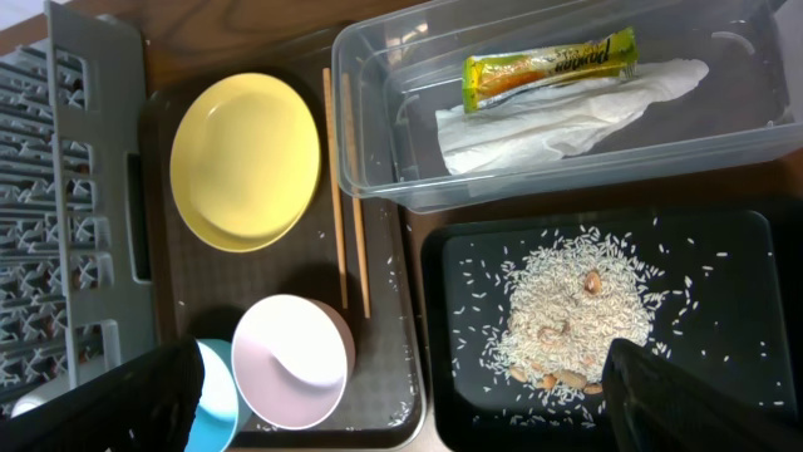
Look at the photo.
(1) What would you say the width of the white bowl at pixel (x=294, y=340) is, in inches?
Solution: 4.2 in
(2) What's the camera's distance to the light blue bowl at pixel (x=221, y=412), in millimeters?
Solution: 436 mm
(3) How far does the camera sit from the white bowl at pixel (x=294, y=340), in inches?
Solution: 15.2 in
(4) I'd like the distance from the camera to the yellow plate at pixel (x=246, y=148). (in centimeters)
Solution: 44.0 cm
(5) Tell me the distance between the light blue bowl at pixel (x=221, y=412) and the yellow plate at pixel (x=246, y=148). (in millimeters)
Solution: 286 mm
